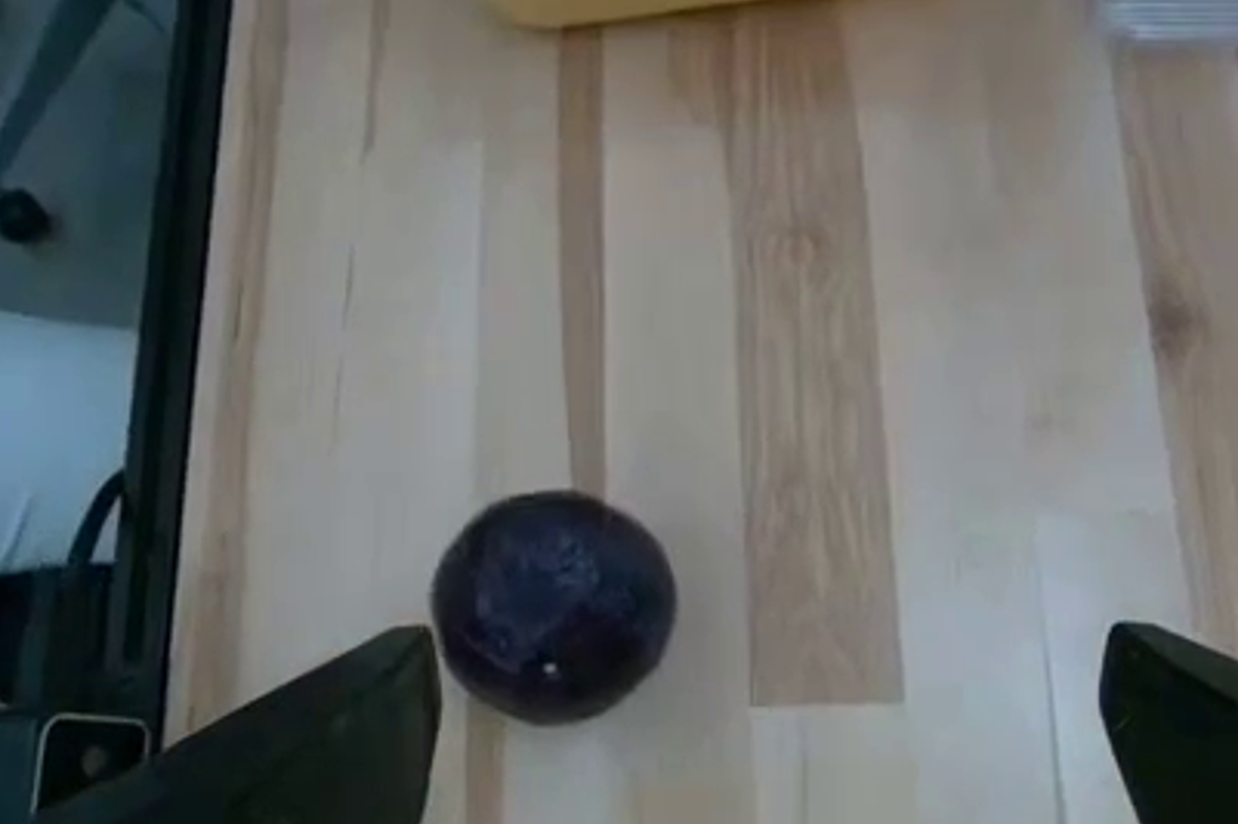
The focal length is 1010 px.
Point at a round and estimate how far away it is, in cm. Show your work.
Position in the image: (554, 603)
Opposite edges: (443, 553), (658, 660)
Size in the image = √((658 - 443)² + (660 - 553)²) = 240 px
Actual size ≈ 6.5 cm
Distance = focal length × actual size / size in the image = 1010 × 6.5 / 240 = 27.4 cm
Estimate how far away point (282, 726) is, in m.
0.079
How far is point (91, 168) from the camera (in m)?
1.369
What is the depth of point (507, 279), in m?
0.344
